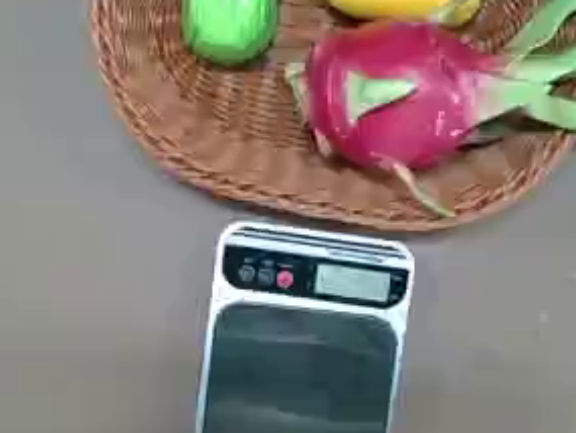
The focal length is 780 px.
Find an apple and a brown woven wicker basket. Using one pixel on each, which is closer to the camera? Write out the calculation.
Apple: at (229, 3), depth ≈ 51.0 cm
Brown woven wicker basket: at (263, 164), depth ≈ 56.7 cm
Compare the depths: 51.0 < 56.7
Closer to the camera: apple
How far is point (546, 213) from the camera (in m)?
0.594
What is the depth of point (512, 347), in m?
0.605
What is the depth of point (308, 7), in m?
0.572
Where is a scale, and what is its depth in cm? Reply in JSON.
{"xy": [298, 399], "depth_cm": 59.3}
